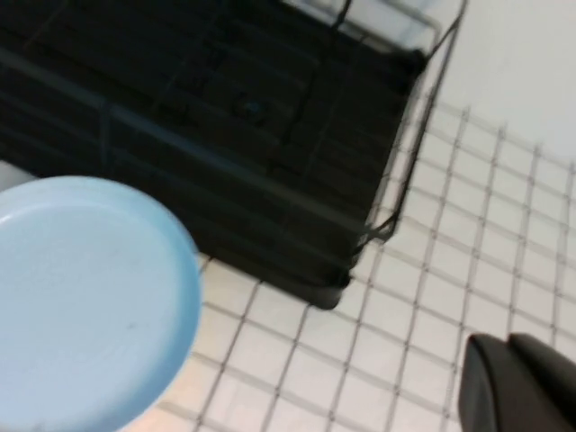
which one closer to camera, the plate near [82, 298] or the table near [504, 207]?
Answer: plate
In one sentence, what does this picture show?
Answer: A pale blue disc that looks like a plate lies beside a black rack-like object on a white surface with a grid pattern, with a dark object in the bottom right corner.
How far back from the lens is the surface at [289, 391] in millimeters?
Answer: 445
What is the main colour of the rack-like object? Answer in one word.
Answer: Black
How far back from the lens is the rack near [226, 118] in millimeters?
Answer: 536
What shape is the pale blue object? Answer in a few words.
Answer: Round, like a disc
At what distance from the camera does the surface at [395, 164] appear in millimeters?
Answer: 574
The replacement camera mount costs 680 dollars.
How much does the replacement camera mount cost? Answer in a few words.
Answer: 680 dollars
